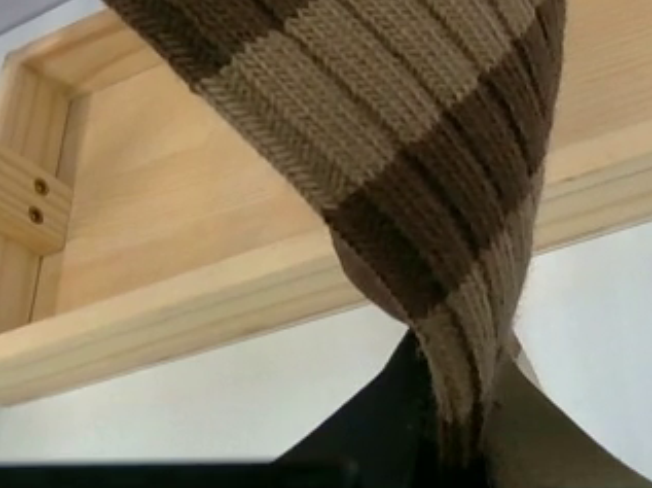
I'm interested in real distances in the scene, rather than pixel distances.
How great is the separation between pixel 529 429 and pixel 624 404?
0.810 feet

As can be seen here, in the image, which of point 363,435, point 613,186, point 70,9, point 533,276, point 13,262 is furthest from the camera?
point 70,9

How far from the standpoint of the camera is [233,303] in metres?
0.396

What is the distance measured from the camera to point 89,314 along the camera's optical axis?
420mm

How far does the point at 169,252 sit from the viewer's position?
0.481 meters

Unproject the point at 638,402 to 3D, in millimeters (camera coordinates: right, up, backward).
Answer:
(124, -63, -307)

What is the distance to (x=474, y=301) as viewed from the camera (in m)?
0.086

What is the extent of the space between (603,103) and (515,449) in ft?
1.056

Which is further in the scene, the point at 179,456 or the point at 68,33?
the point at 68,33

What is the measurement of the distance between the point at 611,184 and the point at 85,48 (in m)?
0.382

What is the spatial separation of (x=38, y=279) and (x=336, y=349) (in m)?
0.226

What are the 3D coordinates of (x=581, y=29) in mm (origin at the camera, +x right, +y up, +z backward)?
(131, 110, -397)

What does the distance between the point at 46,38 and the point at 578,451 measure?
1.796ft

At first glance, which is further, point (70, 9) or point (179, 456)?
point (70, 9)

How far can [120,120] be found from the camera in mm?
562

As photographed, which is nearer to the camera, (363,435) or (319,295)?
(363,435)

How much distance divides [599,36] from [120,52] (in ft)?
1.059

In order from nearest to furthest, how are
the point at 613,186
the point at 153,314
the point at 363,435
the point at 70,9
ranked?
the point at 363,435
the point at 613,186
the point at 153,314
the point at 70,9

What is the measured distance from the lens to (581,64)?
387 millimetres

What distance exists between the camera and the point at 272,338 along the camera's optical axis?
419 millimetres

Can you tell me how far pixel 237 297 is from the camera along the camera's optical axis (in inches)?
15.36

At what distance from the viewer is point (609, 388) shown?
31.6 centimetres

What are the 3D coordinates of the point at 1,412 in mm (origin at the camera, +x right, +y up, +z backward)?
(-186, -98, -502)
